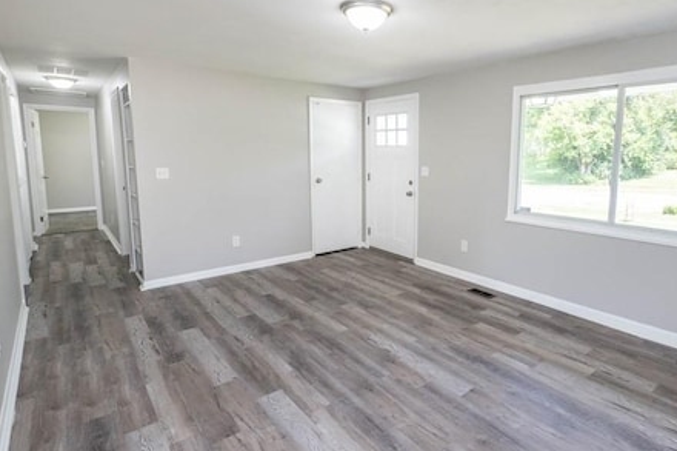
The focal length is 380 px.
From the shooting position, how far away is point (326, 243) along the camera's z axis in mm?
5460

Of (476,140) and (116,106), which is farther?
(116,106)

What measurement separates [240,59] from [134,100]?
3.63 feet

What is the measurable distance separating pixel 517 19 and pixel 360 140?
3246mm

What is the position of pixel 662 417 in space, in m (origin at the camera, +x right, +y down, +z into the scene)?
(1.79, 1.06, 1.93)

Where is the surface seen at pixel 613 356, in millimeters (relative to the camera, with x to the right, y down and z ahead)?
(1968, 931, 2528)

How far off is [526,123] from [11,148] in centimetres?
509

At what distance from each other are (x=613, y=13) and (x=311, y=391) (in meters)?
3.02

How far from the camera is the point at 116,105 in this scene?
503 centimetres

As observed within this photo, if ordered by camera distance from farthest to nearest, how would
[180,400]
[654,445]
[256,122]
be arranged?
[256,122]
[180,400]
[654,445]

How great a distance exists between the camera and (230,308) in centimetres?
371

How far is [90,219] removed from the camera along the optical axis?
837cm

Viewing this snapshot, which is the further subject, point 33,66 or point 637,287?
point 33,66

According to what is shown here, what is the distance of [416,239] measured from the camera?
4.82 meters

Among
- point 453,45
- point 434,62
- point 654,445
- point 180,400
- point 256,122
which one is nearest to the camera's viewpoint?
point 654,445

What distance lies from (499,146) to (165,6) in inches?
118

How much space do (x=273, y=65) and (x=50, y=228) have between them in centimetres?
581

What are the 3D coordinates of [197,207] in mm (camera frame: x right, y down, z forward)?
(-1482, -226, 4461)

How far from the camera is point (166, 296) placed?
4085mm

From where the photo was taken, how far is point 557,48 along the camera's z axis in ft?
9.59

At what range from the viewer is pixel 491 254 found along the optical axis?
386cm

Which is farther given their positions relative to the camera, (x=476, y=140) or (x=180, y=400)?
(x=476, y=140)

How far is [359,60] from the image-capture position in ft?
12.0
